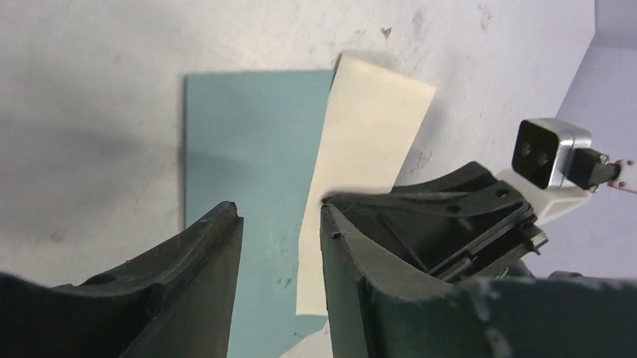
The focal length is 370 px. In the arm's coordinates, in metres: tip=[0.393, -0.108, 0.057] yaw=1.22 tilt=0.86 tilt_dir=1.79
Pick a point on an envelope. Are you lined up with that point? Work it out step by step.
Envelope: at (250, 147)
Where the gripper would land if lowered straight down: (207, 169)
Error right in the image ~ 0.027 m
Error up in the image ~ 0.004 m
Image right, in the arm's axes = (cos(yaw), sin(yaw)) = (cos(1.22), sin(1.22)) = (0.344, 0.939)
Image up, in the arm's axes = (-sin(yaw), cos(yaw)) = (-0.939, 0.344)
Move = error right * image right + error up * image up = 0.027 * (0.344, 0.939) + 0.004 * (-0.939, 0.344) = (0.006, 0.027) m
Target = tip + move = (0.393, -0.108) + (0.006, 0.027) = (0.399, -0.081) m
Length of the move = sqrt(0.006**2 + 0.027**2) = 0.028 m
Lined up (within 0.02 m)? 0.028 >= 0.02, so no
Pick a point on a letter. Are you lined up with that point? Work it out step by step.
Letter: at (367, 144)
Where the gripper would land if lowered straight down: (207, 169)
Error right in the image ~ 0.105 m
Error up in the image ~ -0.011 m, after correcting for the viewing angle (in raw pixels, the point is above the landing spot)
Image right, in the arm's axes = (cos(yaw), sin(yaw)) = (cos(1.22), sin(1.22)) = (0.344, 0.939)
Image up, in the arm's axes = (-sin(yaw), cos(yaw)) = (-0.939, 0.344)
Move = error right * image right + error up * image up = 0.105 * (0.344, 0.939) + (-0.011) * (-0.939, 0.344) = (0.046, 0.095) m
Target = tip + move = (0.393, -0.108) + (0.046, 0.095) = (0.439, -0.013) m
Length of the move = sqrt(0.046**2 + 0.095**2) = 0.106 m
Lined up (within 0.02 m)? 0.106 >= 0.02, so no
